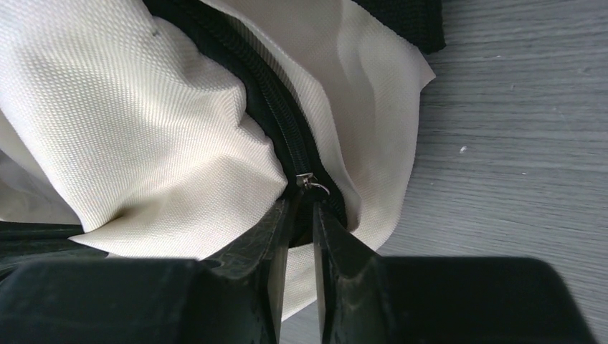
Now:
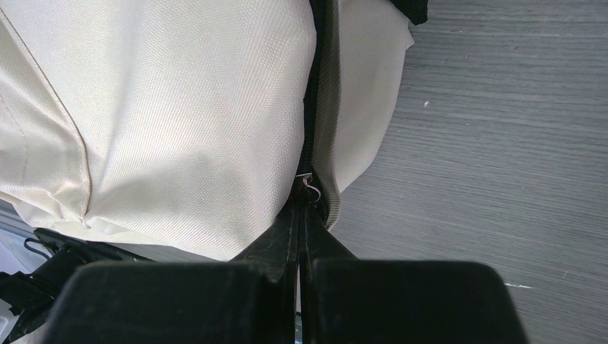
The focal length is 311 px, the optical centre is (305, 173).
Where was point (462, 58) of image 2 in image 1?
[505, 90]
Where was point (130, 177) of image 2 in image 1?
[119, 250]
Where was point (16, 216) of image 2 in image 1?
hidden
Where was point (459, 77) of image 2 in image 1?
[504, 114]
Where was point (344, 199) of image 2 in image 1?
hidden
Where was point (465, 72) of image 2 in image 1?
[512, 107]
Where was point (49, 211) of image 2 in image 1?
hidden
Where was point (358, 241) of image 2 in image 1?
hidden
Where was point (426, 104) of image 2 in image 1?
[462, 150]
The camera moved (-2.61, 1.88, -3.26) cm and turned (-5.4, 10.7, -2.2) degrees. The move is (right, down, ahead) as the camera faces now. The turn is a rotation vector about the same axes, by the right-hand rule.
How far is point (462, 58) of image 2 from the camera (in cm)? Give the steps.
Same point in image 1: (505, 90)
Lens distortion: small
With the camera's turn undone = (505, 90) rotated by (5.4, -10.7, 2.2) degrees = (438, 74)
Parallax in x = 438 - 462 = -24 px
Pixels from centre = 438 - 305 = 133 px
Depth = (focal length * move right - pixels from centre * move ahead) / parallax = (311 * (-2.61) - 133 * (-3.26)) / (-24) = (-811.71 - (-433.58)) / (-24) = -378.13 / (-24) = 15.8 cm
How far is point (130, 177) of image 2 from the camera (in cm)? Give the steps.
Same point in image 1: (119, 250)
Lens distortion: small
With the camera's turn undone = (119, 250) rotated by (5.4, -10.7, 2.2) degrees = (31, 219)
Parallax in x = 31 - 130 = -99 px
Pixels from centre = 31 - 305 = -274 px
Depth = (focal length * move right - pixels from centre * move ahead) / parallax = (311 * (-2.61) - (-274) * (-3.26)) / (-99) = (-811.71 - 893.24) / (-99) = -1704.95 / (-99) = 17.2 cm
